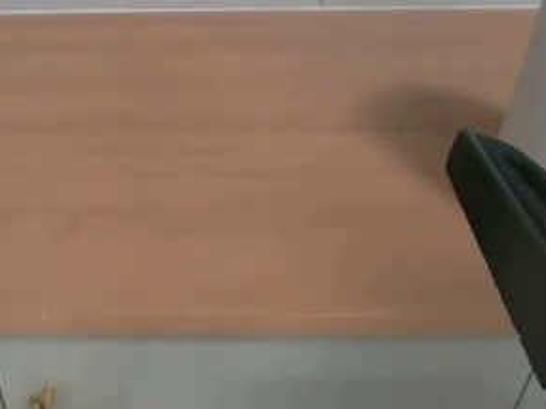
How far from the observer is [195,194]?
0.506 metres

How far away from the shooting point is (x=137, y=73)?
69.0 cm

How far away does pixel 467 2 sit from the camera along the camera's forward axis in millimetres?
936

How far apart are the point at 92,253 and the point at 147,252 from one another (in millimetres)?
40

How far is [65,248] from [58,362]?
8.1cm

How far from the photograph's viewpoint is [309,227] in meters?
0.485

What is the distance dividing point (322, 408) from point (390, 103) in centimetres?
32.1

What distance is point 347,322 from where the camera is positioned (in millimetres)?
416

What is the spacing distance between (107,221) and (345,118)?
27.0 cm

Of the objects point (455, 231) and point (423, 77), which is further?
point (423, 77)

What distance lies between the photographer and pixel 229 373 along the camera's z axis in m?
0.448

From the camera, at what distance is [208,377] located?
1.466ft

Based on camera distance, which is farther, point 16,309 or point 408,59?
point 408,59

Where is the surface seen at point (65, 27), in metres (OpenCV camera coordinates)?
(-0.277, -0.237, 0.797)

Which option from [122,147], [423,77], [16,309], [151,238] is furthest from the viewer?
[423,77]

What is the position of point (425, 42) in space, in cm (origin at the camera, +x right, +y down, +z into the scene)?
(18.7, -20.2, 80.8)

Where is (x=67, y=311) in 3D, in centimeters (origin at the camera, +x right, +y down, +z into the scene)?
(-13.4, 7.0, 39.4)

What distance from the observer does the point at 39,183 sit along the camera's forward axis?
1.657 feet

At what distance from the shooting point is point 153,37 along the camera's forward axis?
2.552ft

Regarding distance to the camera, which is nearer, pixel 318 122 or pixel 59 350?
pixel 59 350

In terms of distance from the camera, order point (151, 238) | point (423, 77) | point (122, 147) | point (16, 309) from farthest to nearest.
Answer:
point (423, 77)
point (122, 147)
point (151, 238)
point (16, 309)

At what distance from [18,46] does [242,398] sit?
52.3cm

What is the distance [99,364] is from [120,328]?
47 millimetres
